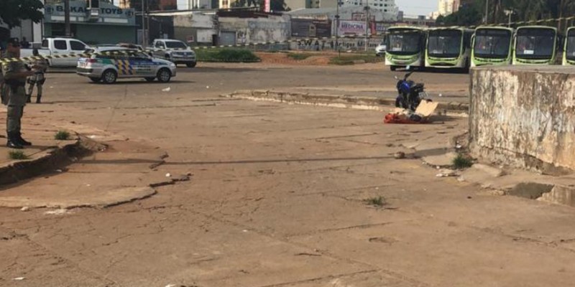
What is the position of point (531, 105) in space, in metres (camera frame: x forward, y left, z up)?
(8.67, -3.33, 0.53)

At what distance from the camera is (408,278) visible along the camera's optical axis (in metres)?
4.79

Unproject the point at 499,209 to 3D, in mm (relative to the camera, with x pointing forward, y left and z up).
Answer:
(7008, -2345, -734)

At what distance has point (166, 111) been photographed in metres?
18.0

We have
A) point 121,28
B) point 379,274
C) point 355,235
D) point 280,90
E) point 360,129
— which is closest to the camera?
point 379,274

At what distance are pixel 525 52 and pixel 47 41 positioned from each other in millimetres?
27885

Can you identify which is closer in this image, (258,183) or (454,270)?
(454,270)

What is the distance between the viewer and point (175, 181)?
860cm

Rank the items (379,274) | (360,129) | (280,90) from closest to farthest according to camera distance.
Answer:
1. (379,274)
2. (360,129)
3. (280,90)

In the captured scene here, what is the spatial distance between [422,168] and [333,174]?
57.6 inches

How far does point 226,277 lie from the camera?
4.83 m

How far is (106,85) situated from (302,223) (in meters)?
22.7

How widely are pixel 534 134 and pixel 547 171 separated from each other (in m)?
0.57

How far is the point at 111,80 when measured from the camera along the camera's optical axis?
28594mm

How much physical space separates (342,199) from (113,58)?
22.8 meters

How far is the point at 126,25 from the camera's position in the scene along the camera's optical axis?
222 feet

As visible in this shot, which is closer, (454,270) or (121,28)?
(454,270)

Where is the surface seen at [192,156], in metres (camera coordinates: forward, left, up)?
(10.66, 1.60, -0.22)

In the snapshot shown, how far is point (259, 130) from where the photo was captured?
46.0 ft

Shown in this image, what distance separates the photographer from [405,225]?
21.0 ft

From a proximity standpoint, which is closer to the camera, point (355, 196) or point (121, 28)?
point (355, 196)

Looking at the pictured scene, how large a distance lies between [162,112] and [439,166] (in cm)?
1004

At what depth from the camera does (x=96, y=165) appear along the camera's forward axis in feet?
31.5
